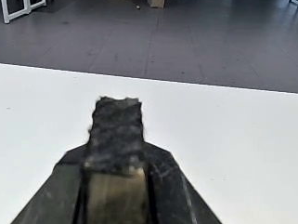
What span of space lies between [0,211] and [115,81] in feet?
0.843

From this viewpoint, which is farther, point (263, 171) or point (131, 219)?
point (263, 171)

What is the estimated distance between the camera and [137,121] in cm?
7.3

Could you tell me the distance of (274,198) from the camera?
0.247 meters

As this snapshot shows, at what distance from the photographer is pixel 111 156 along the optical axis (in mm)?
60

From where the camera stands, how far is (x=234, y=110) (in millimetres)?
376

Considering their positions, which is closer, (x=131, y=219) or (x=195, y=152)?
(x=131, y=219)

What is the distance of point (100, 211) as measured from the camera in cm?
5.8

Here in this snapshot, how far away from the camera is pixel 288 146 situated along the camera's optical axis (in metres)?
0.318

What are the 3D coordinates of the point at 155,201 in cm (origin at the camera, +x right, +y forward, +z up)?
(0.1, 6.4, -2.1)

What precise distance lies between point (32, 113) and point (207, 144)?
0.665 ft

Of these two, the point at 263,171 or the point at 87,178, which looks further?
the point at 263,171

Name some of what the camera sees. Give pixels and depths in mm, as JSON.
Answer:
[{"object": "short wooden crossbar", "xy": [114, 215], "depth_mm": 58}]

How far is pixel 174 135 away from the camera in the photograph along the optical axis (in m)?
0.313

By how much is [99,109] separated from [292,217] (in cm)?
21.8

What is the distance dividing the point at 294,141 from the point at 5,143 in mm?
310

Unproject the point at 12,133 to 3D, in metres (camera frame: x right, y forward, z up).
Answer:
(-0.145, 0.286, -0.022)

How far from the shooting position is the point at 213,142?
0.309 metres
